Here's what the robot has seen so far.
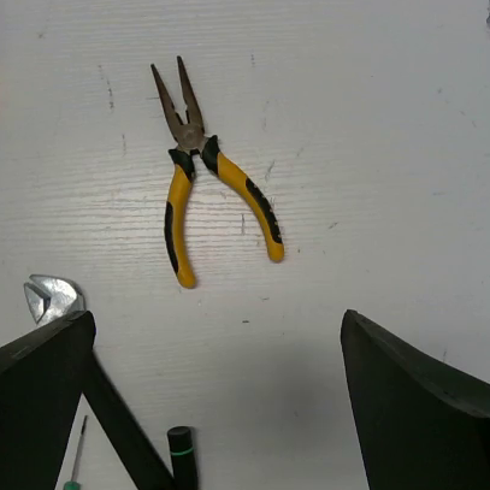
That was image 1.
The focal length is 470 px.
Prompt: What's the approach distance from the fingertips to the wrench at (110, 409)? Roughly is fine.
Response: Approximately 5 centimetres.

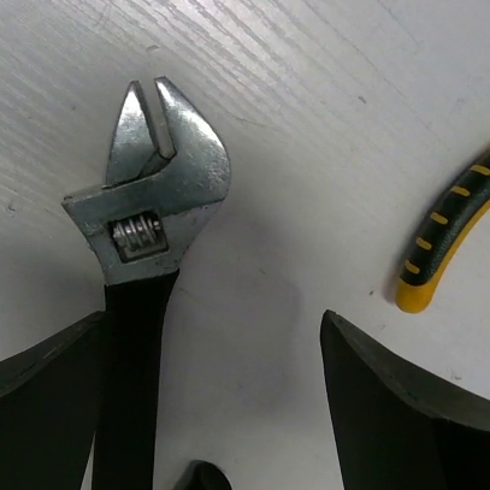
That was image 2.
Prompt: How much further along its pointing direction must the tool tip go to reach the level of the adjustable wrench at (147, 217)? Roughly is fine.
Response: Approximately 2 centimetres.

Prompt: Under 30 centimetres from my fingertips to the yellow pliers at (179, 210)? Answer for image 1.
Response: Yes.

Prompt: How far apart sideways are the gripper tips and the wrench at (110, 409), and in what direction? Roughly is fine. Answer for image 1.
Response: Left by 8 centimetres.

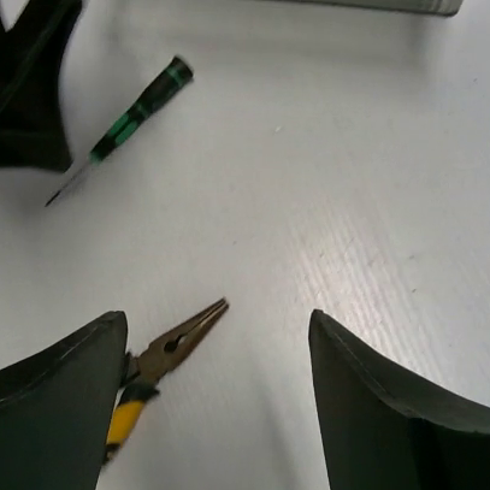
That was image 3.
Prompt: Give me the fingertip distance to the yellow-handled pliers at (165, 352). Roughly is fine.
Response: Approximately 16 centimetres.

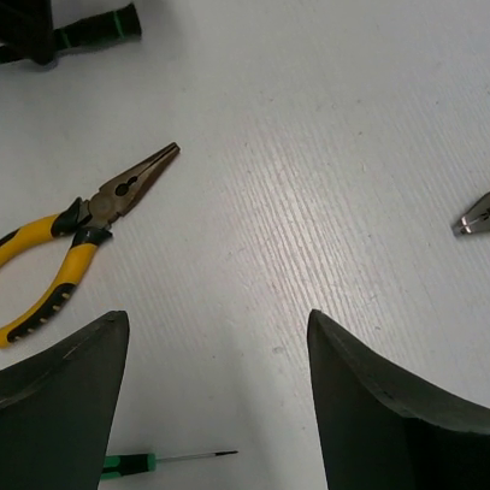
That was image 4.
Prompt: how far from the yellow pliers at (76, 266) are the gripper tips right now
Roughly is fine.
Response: Approximately 17 centimetres.

